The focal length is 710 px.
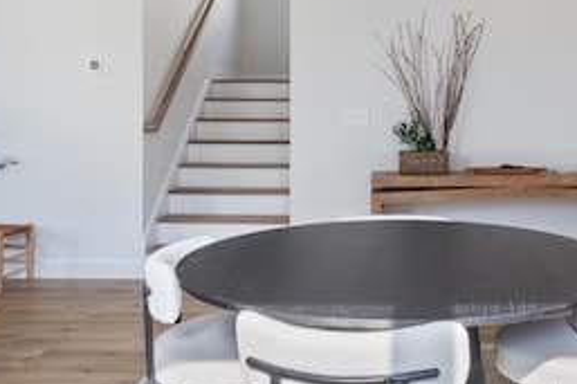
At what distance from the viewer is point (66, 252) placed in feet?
17.2

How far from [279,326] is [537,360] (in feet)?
2.73

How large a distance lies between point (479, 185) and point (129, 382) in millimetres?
2259

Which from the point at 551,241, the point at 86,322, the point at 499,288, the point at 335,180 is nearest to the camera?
the point at 499,288

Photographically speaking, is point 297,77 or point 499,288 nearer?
point 499,288

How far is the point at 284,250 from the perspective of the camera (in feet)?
7.27

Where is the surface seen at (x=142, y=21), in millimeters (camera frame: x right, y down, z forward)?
(-974, -1184, 5000)

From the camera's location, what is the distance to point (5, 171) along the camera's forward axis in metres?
5.24

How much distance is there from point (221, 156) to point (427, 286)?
4.42 meters

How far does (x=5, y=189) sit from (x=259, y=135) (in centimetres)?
200

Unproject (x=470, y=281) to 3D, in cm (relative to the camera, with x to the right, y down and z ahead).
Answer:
(47, 23, 178)

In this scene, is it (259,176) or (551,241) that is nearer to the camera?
(551,241)

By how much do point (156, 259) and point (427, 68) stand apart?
9.99 ft

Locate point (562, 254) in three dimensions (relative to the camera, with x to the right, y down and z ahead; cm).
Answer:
(82, 19, 204)

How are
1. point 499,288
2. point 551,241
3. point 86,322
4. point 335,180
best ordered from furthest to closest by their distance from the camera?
point 335,180
point 86,322
point 551,241
point 499,288

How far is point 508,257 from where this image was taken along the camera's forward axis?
2.03m

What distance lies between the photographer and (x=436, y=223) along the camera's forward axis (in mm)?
2633

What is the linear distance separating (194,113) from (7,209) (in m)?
1.75

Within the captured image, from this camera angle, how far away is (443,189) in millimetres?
4347

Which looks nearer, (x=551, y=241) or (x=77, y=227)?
(x=551, y=241)

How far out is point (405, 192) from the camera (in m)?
4.43

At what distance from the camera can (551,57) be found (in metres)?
4.57

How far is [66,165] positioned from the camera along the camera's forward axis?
518 cm
